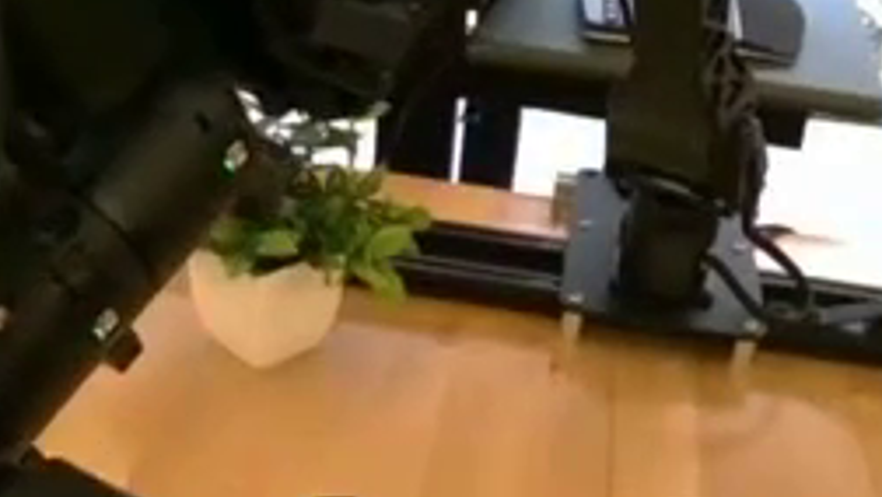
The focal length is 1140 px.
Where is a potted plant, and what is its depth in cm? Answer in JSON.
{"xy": [323, 239], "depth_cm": 60.7}
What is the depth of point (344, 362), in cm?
67.1
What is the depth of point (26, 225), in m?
0.263
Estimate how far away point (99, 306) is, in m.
0.284
